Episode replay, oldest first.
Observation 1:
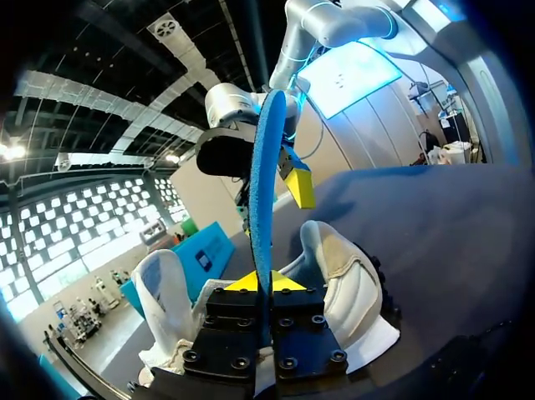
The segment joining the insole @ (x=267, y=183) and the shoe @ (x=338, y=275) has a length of 2.5 inches.
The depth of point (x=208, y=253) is 19.5 inches.
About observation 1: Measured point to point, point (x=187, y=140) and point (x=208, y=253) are 327.1 inches apart.
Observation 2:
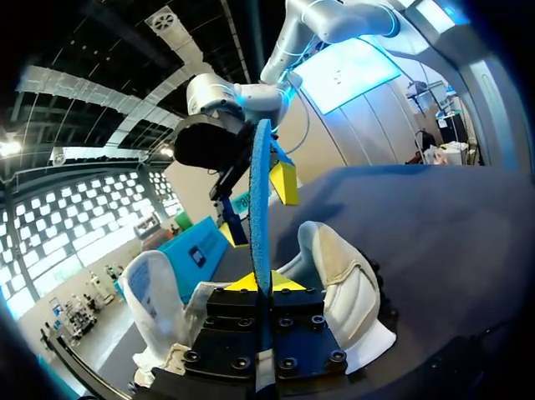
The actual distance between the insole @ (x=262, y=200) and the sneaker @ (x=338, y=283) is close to 2.3 inches.
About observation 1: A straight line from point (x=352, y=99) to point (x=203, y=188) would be 88.5 inches long.
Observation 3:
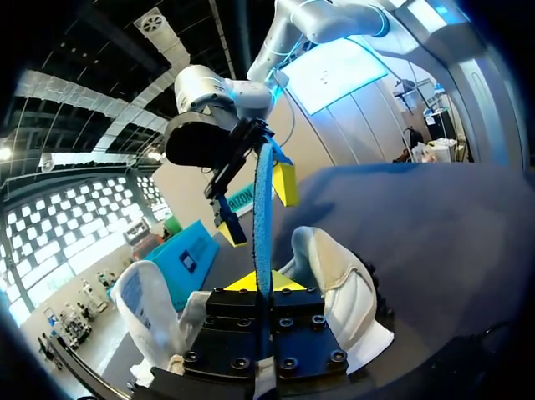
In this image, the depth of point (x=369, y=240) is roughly 9.0 inches.
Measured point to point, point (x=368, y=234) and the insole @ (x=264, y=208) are 8.9 inches apart.
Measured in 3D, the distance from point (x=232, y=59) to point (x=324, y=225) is 298.5 inches.
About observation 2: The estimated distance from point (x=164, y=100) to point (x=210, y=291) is 307.5 inches.
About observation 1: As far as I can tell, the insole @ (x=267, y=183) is 3.4 inches from the camera.
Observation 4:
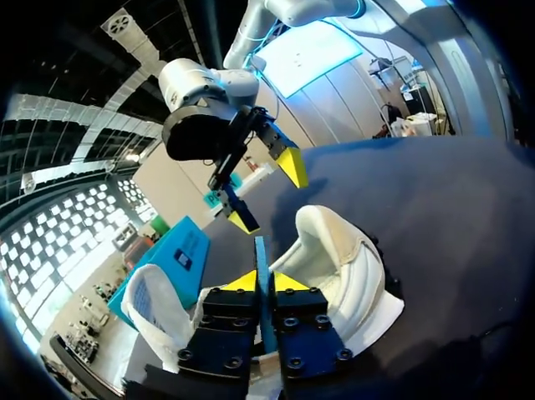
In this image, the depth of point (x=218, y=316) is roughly 2.8 inches.
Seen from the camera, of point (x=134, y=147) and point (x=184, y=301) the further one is point (x=134, y=147).
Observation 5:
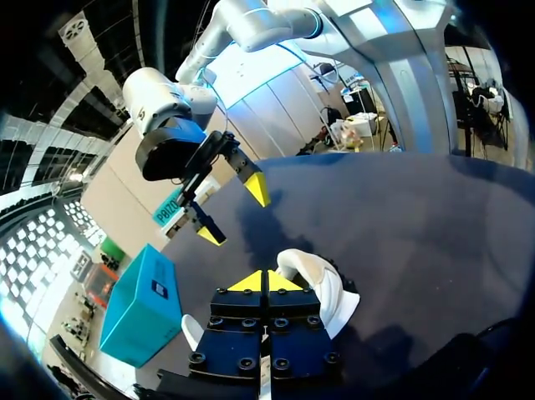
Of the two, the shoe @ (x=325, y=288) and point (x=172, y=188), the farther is point (x=172, y=188).
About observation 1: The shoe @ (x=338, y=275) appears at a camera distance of 3.4 inches.
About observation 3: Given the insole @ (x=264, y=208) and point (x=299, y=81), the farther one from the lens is point (x=299, y=81).
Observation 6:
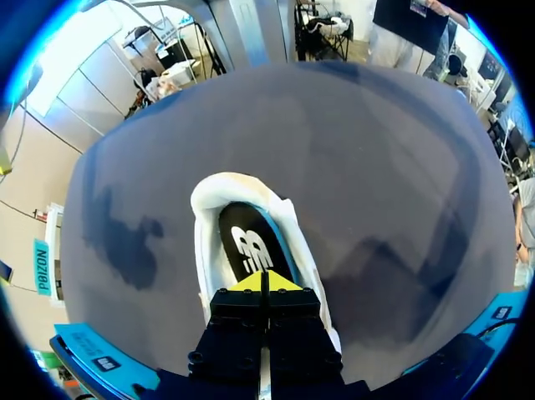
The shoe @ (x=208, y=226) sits 5.1 inches from the camera.
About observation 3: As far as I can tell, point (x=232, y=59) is 200.0 inches from the camera.
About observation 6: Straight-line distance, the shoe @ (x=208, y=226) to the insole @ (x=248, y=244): 1.4 inches.
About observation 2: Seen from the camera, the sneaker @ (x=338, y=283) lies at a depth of 3.2 inches.
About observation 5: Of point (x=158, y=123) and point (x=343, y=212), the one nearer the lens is point (x=158, y=123).
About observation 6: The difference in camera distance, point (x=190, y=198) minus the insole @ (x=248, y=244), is 4.4 inches.
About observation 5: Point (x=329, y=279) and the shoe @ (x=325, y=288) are 0.5 inches apart.
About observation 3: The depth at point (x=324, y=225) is 14.3 inches.
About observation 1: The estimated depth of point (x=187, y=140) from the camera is 288.9 inches.
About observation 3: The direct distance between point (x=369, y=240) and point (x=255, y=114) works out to 12.3 inches.
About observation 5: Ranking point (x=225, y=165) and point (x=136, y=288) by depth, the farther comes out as point (x=225, y=165).
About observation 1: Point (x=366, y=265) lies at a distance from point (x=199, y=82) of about 297.0 inches.
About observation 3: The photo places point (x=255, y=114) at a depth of 12.9 inches.
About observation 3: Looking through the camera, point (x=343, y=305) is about 3.0 inches away.
